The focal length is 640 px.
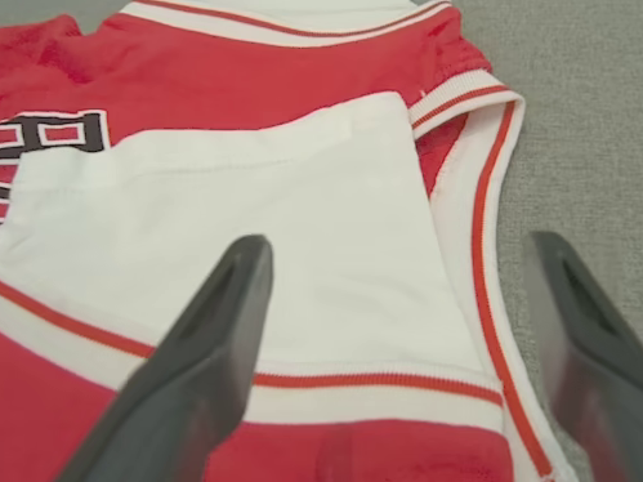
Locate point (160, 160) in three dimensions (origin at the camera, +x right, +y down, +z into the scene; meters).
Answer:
(-0.056, -0.028, 0.226)

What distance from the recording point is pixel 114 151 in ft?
0.761

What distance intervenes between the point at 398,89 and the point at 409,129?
2.4cm

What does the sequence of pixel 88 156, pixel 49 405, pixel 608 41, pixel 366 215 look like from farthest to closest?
pixel 608 41, pixel 88 156, pixel 366 215, pixel 49 405

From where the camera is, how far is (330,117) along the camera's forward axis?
237 millimetres

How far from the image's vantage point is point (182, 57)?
270 millimetres

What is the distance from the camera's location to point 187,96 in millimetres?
257

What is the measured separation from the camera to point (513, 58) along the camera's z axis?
26.1 centimetres

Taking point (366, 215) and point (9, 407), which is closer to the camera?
point (9, 407)

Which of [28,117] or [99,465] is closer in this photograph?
[99,465]

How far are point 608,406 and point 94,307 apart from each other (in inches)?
5.86

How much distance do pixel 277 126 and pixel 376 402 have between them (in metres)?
0.120

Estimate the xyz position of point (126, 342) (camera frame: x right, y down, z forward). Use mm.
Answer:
(-52, 27, 178)

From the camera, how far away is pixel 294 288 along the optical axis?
185 mm

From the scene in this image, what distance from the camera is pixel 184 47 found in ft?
0.901

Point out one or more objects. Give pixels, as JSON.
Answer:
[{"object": "white sleeve", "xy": [245, 230]}]

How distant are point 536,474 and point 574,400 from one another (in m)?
0.073

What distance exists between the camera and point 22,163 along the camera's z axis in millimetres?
231
